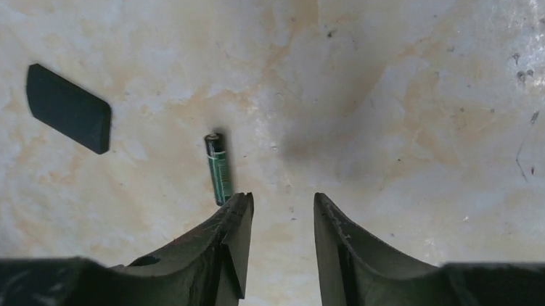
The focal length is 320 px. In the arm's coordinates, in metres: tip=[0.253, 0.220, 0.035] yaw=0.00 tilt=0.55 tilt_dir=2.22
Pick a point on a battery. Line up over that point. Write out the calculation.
Battery: at (215, 140)
Spot straight below the gripper: (295, 177)
Error right in the picture ≈ -0.044 m
Error up in the picture ≈ 0.018 m
Picture right, in the arm's axes = (cos(yaw), sin(yaw)) = (cos(0.00), sin(0.00)) = (1.000, 0.000)
Picture up, in the arm's axes = (-sin(yaw), cos(yaw)) = (0.000, 1.000)
Move = error right × picture right + error up × picture up = -0.044 × (1.000, 0.000) + 0.018 × (0.000, 1.000) = (-0.044, 0.018) m
Goal = tip + move = (0.253, 0.220) + (-0.044, 0.018) = (0.209, 0.238) m
Distance to move = √((-0.044)² + 0.018²) = 0.048 m
Lined up already (within 0.02 m)? 0.048 ≥ 0.02, so no
